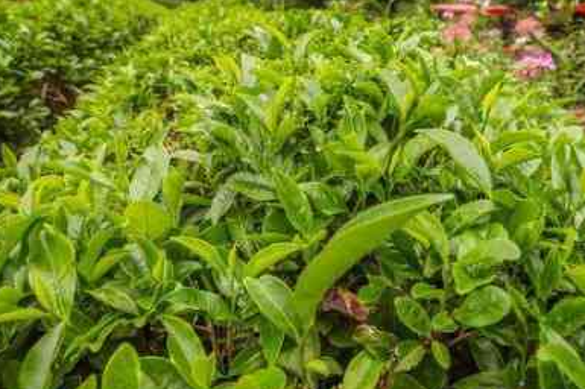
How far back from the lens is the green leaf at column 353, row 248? 11.5 in
